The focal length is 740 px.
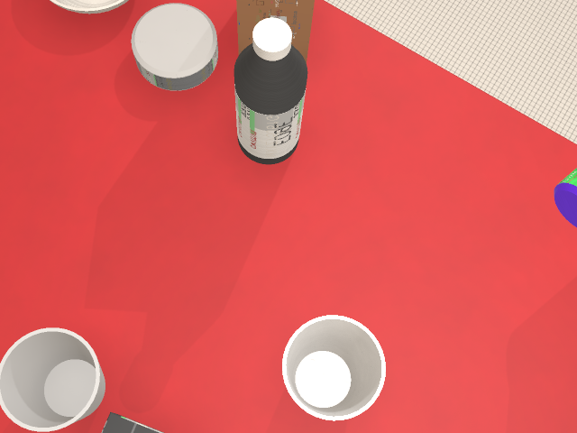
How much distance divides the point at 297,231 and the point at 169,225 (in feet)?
0.41

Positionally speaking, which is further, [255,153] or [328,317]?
[255,153]

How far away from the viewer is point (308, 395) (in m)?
0.66

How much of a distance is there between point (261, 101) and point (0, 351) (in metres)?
0.33

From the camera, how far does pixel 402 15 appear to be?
1.86 metres

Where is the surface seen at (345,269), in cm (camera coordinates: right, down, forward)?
(5.4, 5.0, 70.2)

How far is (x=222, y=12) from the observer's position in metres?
0.78

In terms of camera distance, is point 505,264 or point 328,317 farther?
point 505,264

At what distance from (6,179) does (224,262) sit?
0.746ft

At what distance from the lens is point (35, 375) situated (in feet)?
2.08

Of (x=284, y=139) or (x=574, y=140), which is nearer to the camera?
(x=284, y=139)

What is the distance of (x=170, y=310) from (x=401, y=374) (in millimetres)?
220

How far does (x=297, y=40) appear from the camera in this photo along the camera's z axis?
28.45 inches

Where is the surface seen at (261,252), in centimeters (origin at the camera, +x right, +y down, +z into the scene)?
(-2.5, 3.4, 70.4)

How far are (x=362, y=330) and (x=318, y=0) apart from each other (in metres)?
0.38

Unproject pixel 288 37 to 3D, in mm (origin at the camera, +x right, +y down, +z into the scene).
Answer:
(0, -136, 563)

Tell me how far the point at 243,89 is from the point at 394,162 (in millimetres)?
200

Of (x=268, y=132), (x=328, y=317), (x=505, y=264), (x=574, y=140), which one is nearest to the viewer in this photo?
(x=328, y=317)

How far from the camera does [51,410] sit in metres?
0.64

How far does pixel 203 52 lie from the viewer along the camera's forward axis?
0.73 meters

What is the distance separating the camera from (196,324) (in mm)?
680

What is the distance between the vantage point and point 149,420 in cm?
65.2

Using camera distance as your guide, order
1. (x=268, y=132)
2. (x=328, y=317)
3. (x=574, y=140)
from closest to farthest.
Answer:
(x=328, y=317) < (x=268, y=132) < (x=574, y=140)
